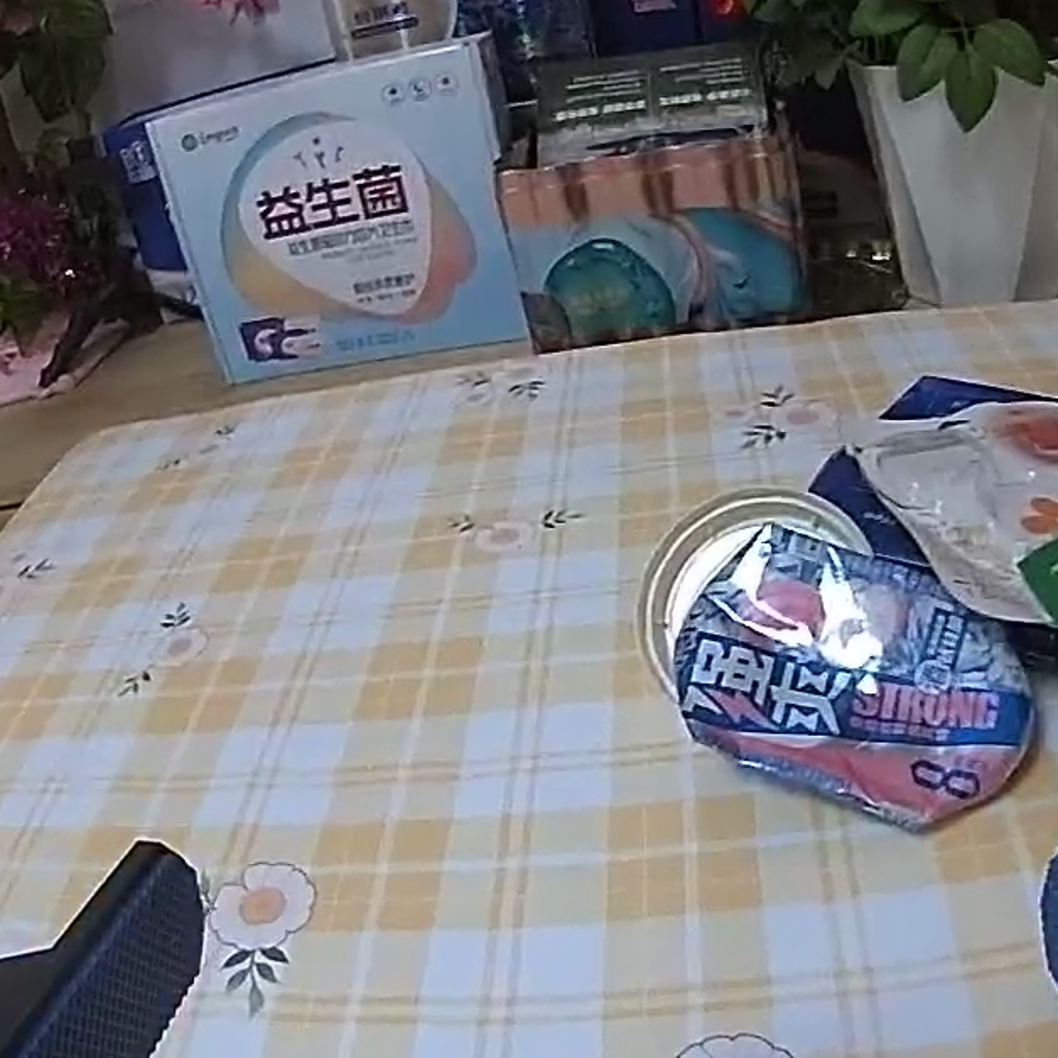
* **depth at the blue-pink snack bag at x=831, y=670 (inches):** 14
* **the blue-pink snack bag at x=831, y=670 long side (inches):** 5
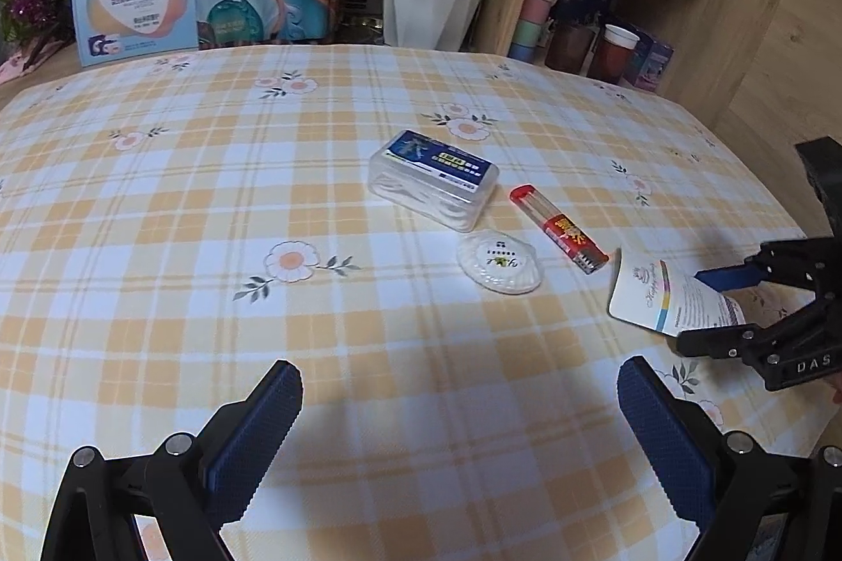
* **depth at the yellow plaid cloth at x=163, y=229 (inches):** 8
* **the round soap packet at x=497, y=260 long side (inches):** 2
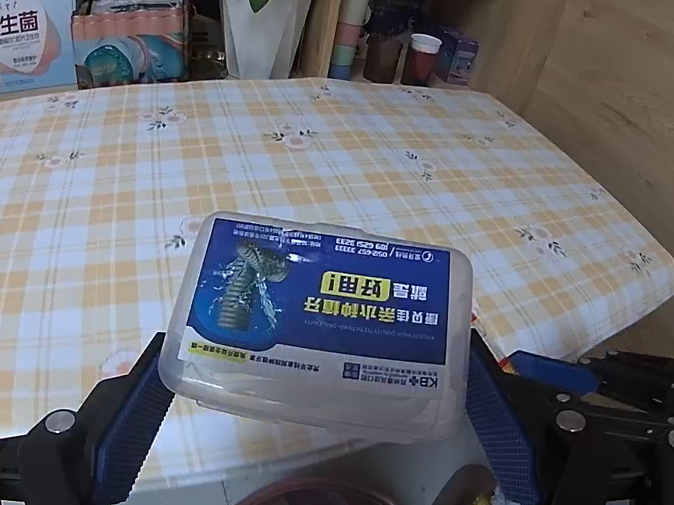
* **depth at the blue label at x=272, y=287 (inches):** 4
